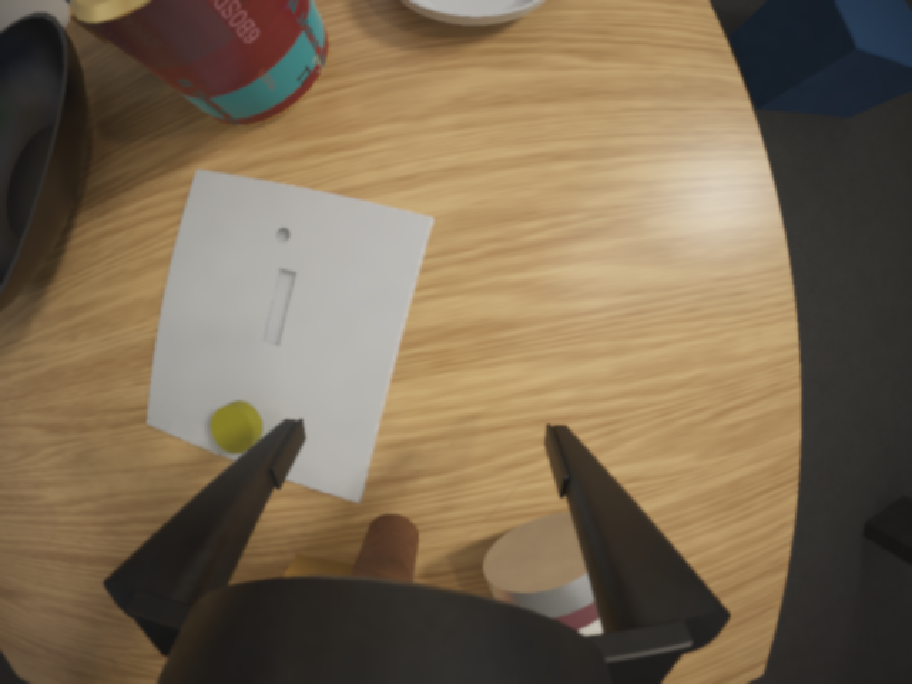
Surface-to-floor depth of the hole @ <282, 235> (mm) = 5
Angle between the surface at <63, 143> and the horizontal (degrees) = 73
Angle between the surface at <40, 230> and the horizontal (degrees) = 70
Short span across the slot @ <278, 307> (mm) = 9
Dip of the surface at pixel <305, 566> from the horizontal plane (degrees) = 90
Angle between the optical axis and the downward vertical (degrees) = 5
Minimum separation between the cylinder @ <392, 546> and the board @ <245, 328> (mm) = 13
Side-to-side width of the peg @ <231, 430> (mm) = 22
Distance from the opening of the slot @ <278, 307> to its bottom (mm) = 4
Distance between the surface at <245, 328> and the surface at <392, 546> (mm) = 114
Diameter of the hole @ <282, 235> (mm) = 7
